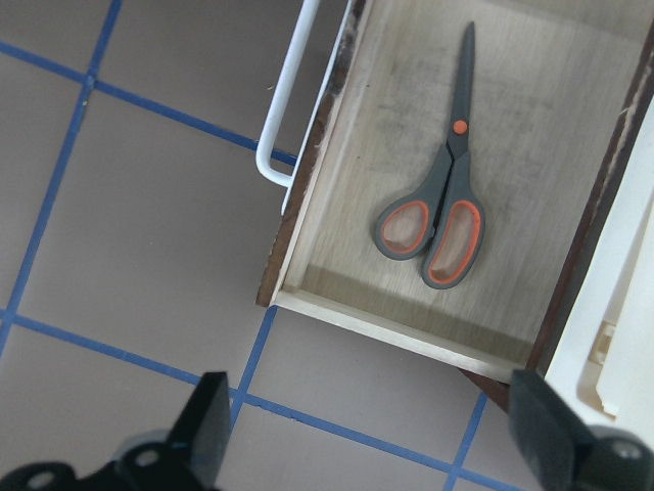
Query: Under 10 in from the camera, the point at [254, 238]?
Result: No.
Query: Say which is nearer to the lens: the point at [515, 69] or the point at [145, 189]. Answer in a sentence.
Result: Between the point at [515, 69] and the point at [145, 189], the lens is nearest to the point at [515, 69].
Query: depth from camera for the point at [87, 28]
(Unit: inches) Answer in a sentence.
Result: The point at [87, 28] is at a depth of 17.9 in.
